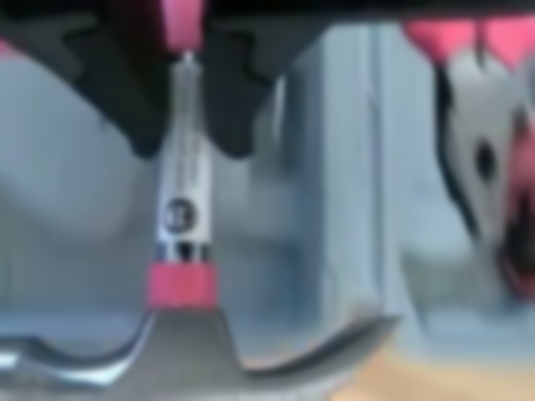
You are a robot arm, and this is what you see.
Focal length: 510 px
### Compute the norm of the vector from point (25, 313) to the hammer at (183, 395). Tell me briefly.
A string stretched from point (25, 313) to the hammer at (183, 395) would measure 2.6 inches.

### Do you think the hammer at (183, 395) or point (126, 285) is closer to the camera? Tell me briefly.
Between the hammer at (183, 395) and point (126, 285), the lens is nearest to the hammer at (183, 395).

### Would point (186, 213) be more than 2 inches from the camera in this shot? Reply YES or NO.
YES

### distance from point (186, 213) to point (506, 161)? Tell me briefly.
In the real scene, point (186, 213) and point (506, 161) are separated by 4.9 inches, point to point.

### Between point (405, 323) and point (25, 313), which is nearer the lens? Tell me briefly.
Measured from the camera, the closer of point (25, 313) and point (405, 323) is point (25, 313).

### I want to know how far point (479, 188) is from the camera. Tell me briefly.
The camera sees point (479, 188) at a depth of 6.6 inches.

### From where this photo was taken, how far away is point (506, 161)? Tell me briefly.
Looking through the camera, point (506, 161) is about 6.8 inches away.

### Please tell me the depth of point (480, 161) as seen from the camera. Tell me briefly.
In this image, the depth of point (480, 161) is roughly 6.7 inches.

